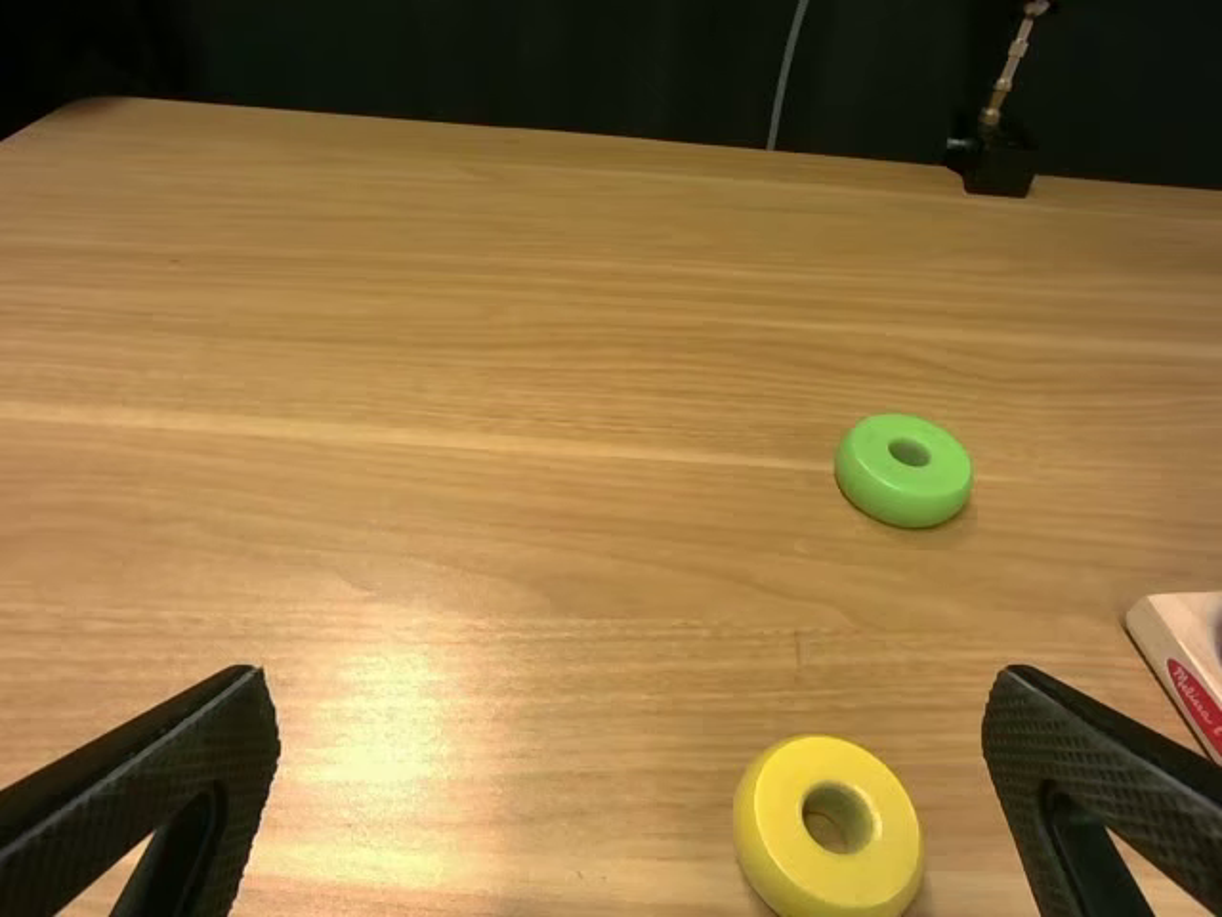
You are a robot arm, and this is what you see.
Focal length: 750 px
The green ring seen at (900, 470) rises 20 millimeters from the tabletop.
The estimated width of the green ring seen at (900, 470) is 51 millimeters.
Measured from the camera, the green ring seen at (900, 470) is 288 millimeters away.
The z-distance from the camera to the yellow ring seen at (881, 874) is 178 millimeters.
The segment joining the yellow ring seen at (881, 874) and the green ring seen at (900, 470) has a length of 152 millimeters.
